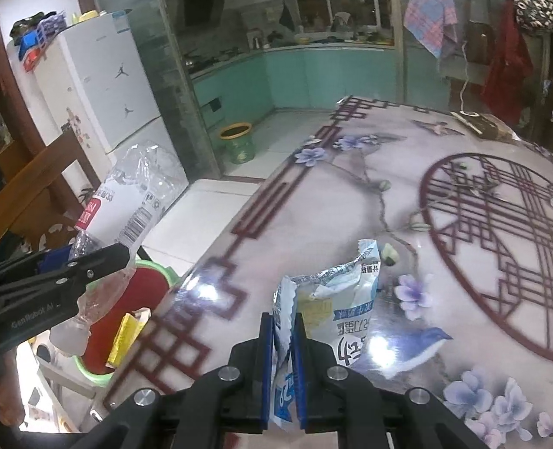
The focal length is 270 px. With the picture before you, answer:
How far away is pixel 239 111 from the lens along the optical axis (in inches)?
91.84

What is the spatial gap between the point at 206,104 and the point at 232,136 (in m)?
0.371

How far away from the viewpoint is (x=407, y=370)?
186 millimetres

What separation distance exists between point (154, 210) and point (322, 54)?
2669mm

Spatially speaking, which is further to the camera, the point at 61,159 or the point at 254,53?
the point at 254,53

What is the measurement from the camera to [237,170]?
2001 millimetres

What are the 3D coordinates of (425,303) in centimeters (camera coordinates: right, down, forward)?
(15.0, 7.5, 22.9)

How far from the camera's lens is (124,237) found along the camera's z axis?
0.167 m

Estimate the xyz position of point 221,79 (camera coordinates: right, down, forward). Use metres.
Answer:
(-0.457, -1.230, 1.977)

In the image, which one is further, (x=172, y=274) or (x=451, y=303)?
(x=172, y=274)

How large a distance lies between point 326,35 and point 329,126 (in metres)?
2.650

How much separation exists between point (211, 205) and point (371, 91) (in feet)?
6.102

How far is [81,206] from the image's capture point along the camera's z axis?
164.9cm

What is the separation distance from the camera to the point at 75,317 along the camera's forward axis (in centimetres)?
14.0

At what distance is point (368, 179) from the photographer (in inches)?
15.49

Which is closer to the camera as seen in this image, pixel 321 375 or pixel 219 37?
pixel 321 375

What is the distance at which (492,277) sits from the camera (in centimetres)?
22.9
